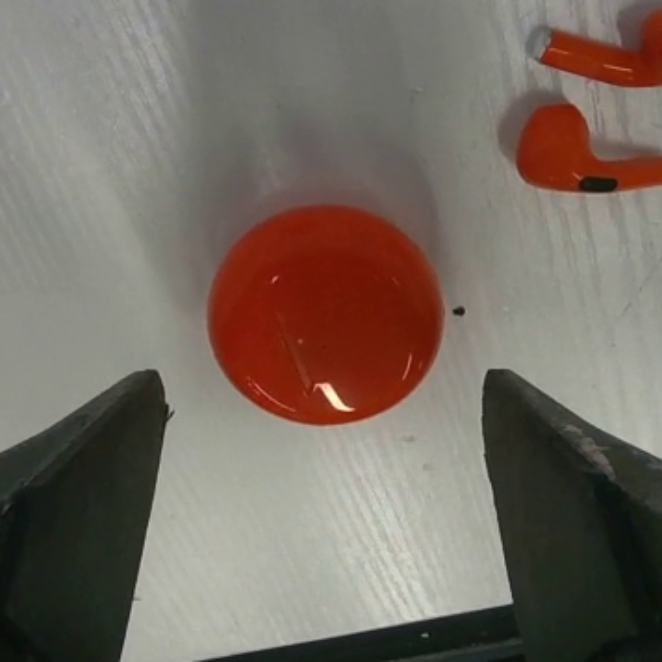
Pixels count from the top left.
How far into the scene is the round red charging case at (325, 305), counting from the camera in millimetres? Format: JSON
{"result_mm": 141}
Before I do anything, I need to know how wide the round red charging case at (325, 305) is. Use millimetres. Format: JSON
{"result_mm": 47}
